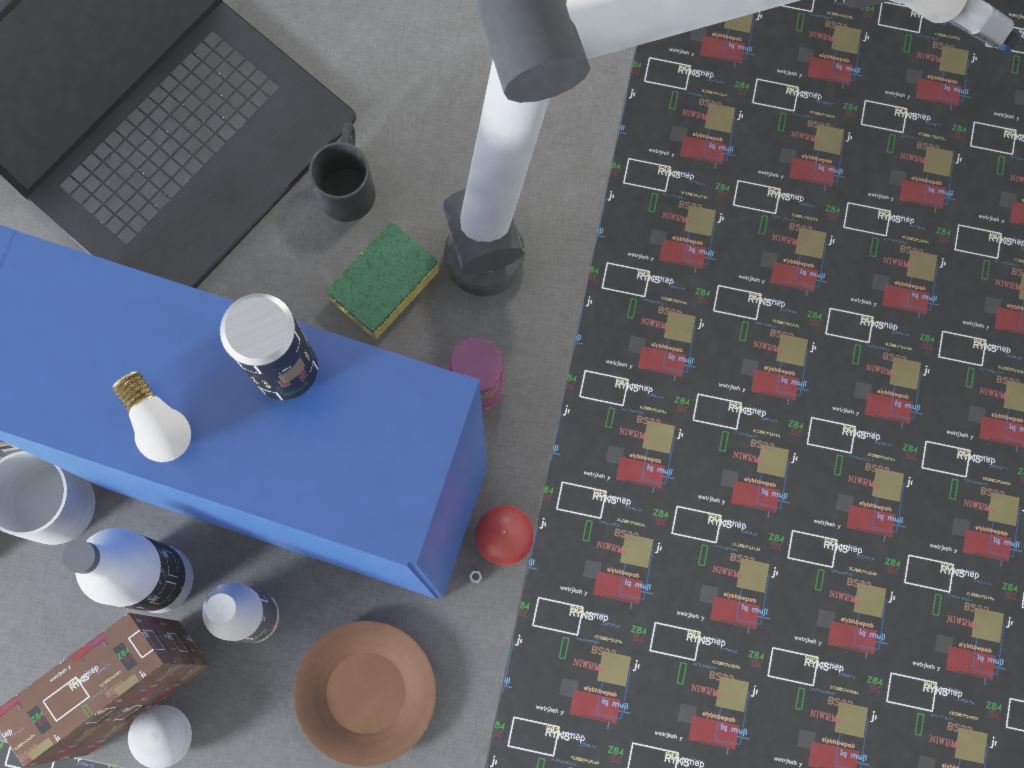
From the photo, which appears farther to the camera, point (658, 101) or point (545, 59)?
point (658, 101)

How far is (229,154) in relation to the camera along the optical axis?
1.64 meters

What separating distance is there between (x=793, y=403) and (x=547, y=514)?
0.47m

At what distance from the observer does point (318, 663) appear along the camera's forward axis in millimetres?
1516

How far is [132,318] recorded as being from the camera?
1116 millimetres

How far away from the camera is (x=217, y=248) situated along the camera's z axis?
5.298ft

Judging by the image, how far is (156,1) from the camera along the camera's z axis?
63.26 inches

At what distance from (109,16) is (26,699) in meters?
0.77

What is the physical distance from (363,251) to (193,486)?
0.56 meters

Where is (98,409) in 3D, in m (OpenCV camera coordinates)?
(-0.331, 0.020, 1.100)

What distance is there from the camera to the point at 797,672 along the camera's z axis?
2.29 meters

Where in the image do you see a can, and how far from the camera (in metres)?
(269, 346), 0.974 metres

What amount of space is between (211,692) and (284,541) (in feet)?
0.84

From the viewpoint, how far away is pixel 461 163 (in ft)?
5.42

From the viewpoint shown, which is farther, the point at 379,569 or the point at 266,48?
the point at 266,48

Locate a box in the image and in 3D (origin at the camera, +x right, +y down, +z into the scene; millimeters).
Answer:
(99,689), at (-395, 293, 1316)

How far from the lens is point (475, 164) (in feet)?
4.31

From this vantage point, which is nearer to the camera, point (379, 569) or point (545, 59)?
point (545, 59)

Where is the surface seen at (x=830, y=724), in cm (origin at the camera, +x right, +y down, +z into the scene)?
(52.7, 56.3, 227.2)
